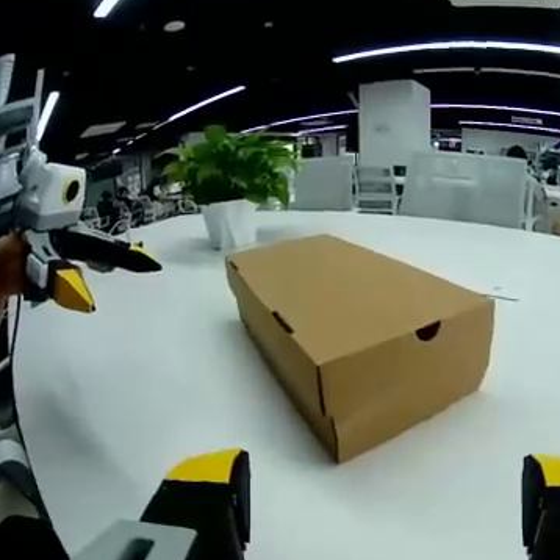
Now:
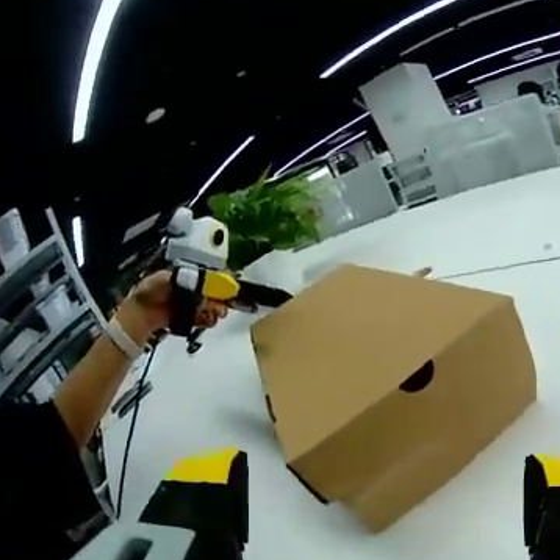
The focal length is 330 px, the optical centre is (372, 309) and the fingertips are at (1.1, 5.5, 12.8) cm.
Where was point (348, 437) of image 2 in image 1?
[358, 360]
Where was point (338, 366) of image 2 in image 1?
[345, 307]
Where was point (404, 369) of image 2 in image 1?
[411, 323]
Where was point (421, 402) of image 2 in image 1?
[417, 354]
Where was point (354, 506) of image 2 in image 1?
[338, 428]
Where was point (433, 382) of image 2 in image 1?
[431, 340]
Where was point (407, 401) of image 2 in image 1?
[410, 348]
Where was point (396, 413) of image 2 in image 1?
[396, 355]
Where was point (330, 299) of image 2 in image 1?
[318, 255]
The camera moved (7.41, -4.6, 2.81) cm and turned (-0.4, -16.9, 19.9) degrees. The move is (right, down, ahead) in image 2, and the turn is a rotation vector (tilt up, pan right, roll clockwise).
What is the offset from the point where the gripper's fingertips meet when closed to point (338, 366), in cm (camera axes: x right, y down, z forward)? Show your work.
Same point in image 1: (345, 307)
Lens distortion: small
With the camera's turn undone = (345, 307) rotated by (0.4, 16.9, -19.9) degrees = (442, 297)
Shift in x = 442 - 338 = 104 px
Pixels from centre = 442 - 372 = 70 px
Depth = (focal length · move right - pixels from centre · move ahead) / shift = (330 · 7.41 - 70 · 2.81) / 104 = (2445.3 - 196.7) / 104 = 2248.6 / 104 = 21.6 cm
Right of the camera = (x - centre x) · depth / focal length = (338 - 372) · 21.6 / 330 = -2.2 cm
Down from the camera = (y - centre y) · depth / focal length = (366 - 309) · 21.6 / 330 = 3.7 cm
From the fingertips = (right, down, depth) - fingertips = (-2.2, 3.7, 21.6) - (1.1, 5.5, 12.8) = (-3.3, -1.8, 8.8) cm
If I closed now, would that point be between the fingertips? no
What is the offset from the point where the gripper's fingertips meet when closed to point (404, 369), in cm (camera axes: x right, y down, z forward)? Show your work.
Same point in image 1: (411, 323)
Lens distortion: small
With the camera's turn undone = (411, 323) rotated by (0.4, 16.9, -19.9) degrees = (517, 289)
Shift in x = 517 - 404 = 113 px
Pixels from centre = 517 - 372 = 145 px
Depth = (focal length · move right - pixels from centre · move ahead) / shift = (330 · 7.41 - 145 · 2.81) / 113 = (2445.3 - 407.45) / 113 = 2037.85 / 113 = 18.0 cm
Right of the camera = (x - centre x) · depth / focal length = (404 - 372) · 18.0 / 330 = 1.7 cm
Down from the camera = (y - centre y) · depth / focal length = (369 - 309) · 18.0 / 330 = 3.3 cm
From the fingertips = (right, down, depth) - fingertips = (1.7, 3.3, 18.0) - (1.1, 5.5, 12.8) = (0.6, -2.2, 5.2) cm
If I closed now, would that point be between the fingertips? no
